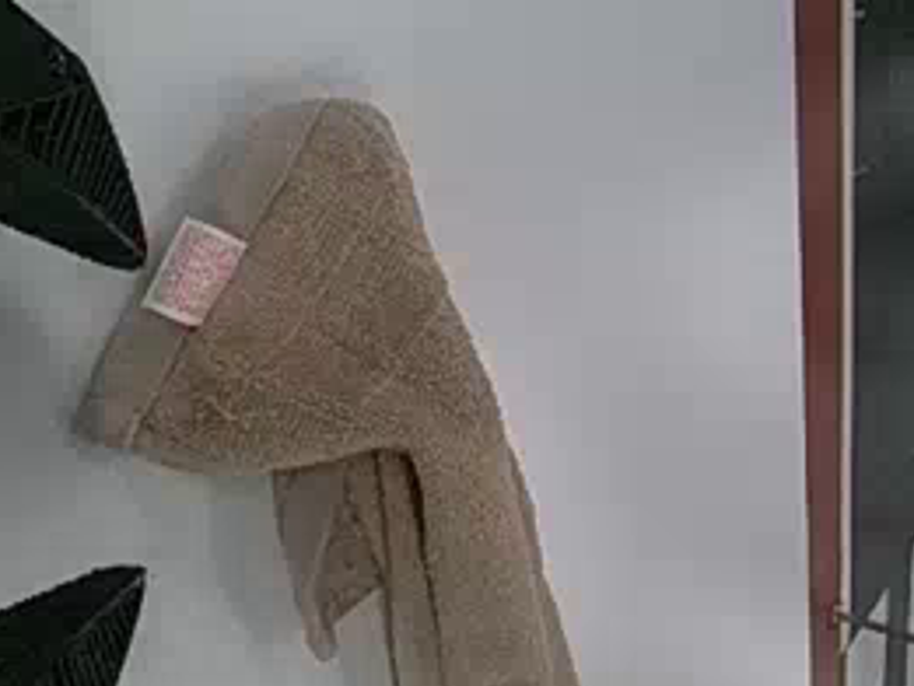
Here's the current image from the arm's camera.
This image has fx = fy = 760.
The camera sees the cloth at [239, 386] at a depth of 0.222m.
The camera sees the small tag at [201, 257] at a depth of 0.212m.
Width-wise, the small tag at [201, 257] comes in at 0.017m.
The longest side of the small tag at [201, 257] is approximately 0.028m.
The real-world distance between the small tag at [201, 257] and the cloth at [239, 386] is approximately 0.038m.
